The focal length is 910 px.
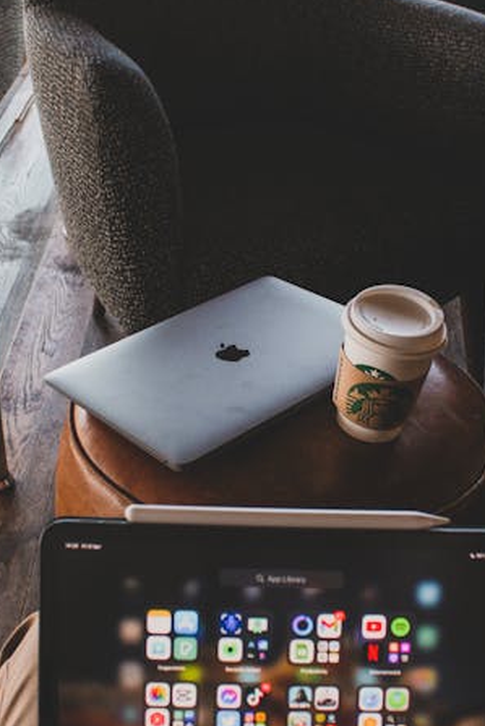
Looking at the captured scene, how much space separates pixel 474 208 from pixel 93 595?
111 centimetres

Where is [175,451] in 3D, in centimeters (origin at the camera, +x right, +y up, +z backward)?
(-6, -8, -84)

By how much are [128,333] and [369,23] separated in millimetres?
783

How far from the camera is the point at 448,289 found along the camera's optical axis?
4.97 ft

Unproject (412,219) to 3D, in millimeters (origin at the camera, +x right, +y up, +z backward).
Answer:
(272, 229, -1452)

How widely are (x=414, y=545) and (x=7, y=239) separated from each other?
198 cm

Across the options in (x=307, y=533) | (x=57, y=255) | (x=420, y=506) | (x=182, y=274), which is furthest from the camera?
(x=57, y=255)

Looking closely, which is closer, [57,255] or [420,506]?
[420,506]

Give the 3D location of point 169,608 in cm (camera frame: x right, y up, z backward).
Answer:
(-5, -16, -60)

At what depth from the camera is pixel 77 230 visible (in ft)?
4.86

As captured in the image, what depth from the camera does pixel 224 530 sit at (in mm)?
583

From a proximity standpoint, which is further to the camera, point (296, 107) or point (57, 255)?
point (57, 255)

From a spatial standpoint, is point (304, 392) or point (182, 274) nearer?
point (304, 392)

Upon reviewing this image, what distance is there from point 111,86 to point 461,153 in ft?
2.18

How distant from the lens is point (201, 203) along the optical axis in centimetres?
146

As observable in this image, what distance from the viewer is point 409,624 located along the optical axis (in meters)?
0.59

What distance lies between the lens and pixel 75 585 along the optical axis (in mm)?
592

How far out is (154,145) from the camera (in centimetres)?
129

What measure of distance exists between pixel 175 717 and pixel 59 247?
6.11 ft

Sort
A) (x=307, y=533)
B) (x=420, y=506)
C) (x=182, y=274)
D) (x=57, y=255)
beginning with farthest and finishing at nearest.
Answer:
(x=57, y=255), (x=182, y=274), (x=420, y=506), (x=307, y=533)

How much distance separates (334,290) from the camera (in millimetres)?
1410

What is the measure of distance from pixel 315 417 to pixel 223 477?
0.13m

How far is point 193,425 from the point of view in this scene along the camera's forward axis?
0.86 m
